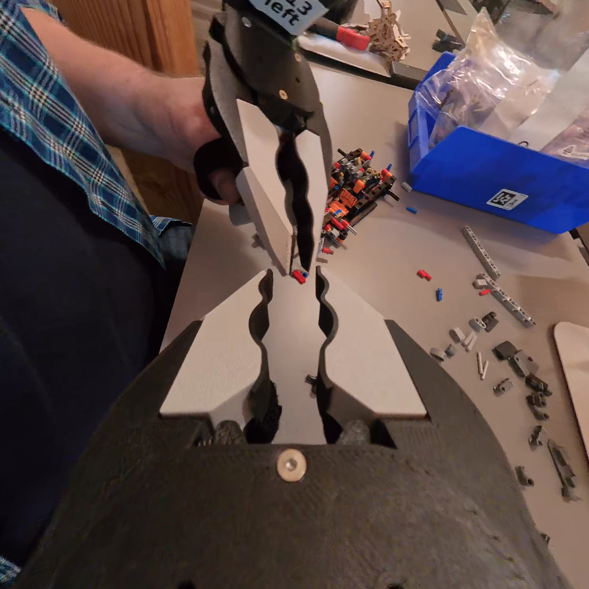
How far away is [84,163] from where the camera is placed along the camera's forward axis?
0.611 ft

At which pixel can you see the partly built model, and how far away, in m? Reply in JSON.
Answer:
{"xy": [353, 191], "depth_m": 0.312}

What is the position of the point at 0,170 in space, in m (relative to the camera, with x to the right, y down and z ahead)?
(-0.162, -0.068, 0.136)

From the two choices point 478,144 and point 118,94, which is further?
point 478,144

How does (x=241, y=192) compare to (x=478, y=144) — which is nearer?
(x=241, y=192)

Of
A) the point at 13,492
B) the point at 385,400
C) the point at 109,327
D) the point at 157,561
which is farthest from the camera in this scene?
the point at 109,327

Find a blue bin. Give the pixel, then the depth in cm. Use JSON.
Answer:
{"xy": [494, 178], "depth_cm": 34.2}

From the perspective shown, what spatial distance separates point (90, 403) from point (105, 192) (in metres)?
0.162

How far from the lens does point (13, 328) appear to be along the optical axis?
5.19 inches

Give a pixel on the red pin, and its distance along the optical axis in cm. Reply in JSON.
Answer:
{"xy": [298, 276], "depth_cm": 15.2}

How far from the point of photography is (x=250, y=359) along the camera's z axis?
77 millimetres

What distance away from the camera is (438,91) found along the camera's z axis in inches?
14.54

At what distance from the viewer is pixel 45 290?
0.480 ft

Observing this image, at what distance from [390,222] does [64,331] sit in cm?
36.3

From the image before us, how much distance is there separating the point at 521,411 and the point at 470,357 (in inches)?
2.70

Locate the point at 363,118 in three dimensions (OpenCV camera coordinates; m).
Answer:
(0.126, -0.322, 0.453)

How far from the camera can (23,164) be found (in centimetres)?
14.8

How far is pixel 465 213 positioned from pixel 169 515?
1.575 feet

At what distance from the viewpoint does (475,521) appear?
0.140ft

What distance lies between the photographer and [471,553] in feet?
0.129
